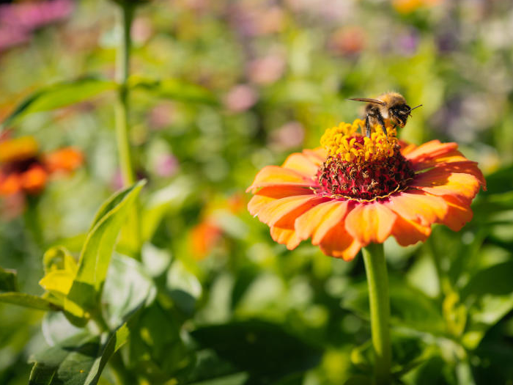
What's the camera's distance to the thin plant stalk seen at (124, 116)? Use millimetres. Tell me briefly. Roughly 246 mm from the viewpoint.
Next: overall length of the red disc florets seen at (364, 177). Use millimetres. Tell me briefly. Around 26 mm, longest side.
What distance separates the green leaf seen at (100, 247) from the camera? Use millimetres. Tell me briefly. The depth is 187 mm.
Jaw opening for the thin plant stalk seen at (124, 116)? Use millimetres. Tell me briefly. Around 5 mm, I'd say.
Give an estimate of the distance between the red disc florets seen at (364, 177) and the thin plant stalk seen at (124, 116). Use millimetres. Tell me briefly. Around 101 mm.
